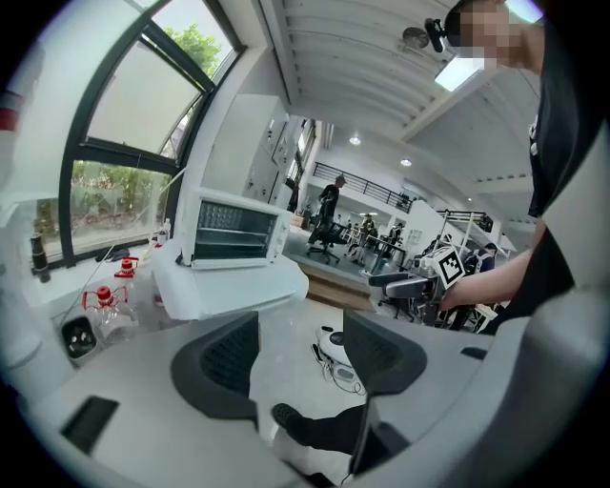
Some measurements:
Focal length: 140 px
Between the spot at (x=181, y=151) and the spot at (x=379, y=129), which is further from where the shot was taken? the spot at (x=379, y=129)
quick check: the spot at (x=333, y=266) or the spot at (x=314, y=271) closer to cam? the spot at (x=314, y=271)
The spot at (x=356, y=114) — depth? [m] 1.8 meters
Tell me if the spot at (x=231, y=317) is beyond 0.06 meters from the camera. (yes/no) yes
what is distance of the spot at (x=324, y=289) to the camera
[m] 2.0 meters
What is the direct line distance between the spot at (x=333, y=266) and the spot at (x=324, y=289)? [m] 0.7 meters
